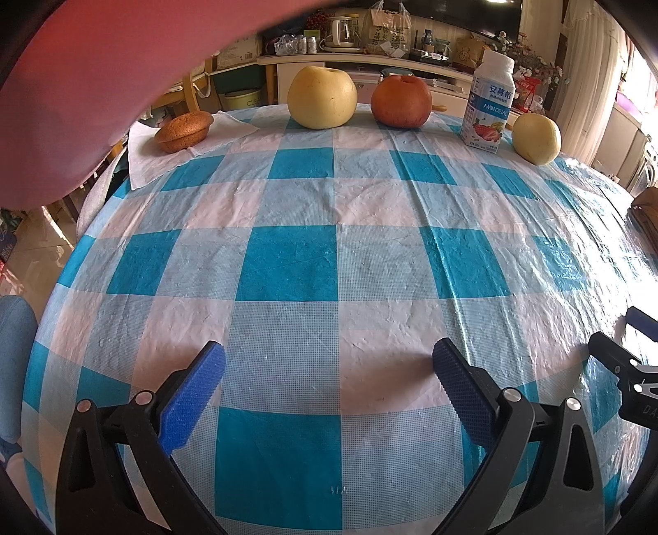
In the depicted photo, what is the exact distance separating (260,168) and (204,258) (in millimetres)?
107

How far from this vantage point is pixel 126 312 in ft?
0.400

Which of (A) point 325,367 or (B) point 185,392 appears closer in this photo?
(B) point 185,392

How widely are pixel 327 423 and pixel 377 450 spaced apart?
0.99 inches

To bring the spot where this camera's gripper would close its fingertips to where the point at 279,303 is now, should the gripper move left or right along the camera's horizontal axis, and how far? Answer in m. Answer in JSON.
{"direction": "left", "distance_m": 0.027}

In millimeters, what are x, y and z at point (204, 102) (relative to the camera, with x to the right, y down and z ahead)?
(-746, -1002, 1107)

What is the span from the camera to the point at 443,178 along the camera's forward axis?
0.206 meters

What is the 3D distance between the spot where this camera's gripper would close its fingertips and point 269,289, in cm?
4.2

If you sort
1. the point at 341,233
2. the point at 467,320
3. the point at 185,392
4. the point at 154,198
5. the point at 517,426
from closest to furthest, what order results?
the point at 517,426 → the point at 185,392 → the point at 467,320 → the point at 341,233 → the point at 154,198

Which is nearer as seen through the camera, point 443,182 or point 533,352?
point 533,352

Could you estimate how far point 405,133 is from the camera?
26.2cm

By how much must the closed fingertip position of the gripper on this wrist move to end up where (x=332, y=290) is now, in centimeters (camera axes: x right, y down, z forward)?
(0.1, -2.5, 0.6)

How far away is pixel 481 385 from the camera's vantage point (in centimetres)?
6.8

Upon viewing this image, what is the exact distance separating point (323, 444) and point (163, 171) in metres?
0.291

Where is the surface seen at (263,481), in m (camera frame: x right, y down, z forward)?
(-0.029, 0.090, 0.078)

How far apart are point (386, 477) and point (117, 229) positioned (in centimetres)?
26.8

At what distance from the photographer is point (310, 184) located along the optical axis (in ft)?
0.635

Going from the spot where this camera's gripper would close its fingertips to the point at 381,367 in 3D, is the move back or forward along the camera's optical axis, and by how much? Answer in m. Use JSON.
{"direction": "back", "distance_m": 0.019}

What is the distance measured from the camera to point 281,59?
903 mm

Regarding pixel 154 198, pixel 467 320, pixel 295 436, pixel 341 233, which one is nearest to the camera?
pixel 295 436

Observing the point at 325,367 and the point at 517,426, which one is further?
the point at 325,367

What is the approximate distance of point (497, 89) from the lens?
7.34 inches

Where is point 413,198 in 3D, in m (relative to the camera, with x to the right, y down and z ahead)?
(0.065, -0.058, 0.185)

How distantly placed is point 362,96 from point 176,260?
128.9cm

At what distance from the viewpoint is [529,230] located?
0.560 feet

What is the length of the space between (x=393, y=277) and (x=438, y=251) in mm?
39

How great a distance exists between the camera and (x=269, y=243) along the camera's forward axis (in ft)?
0.510
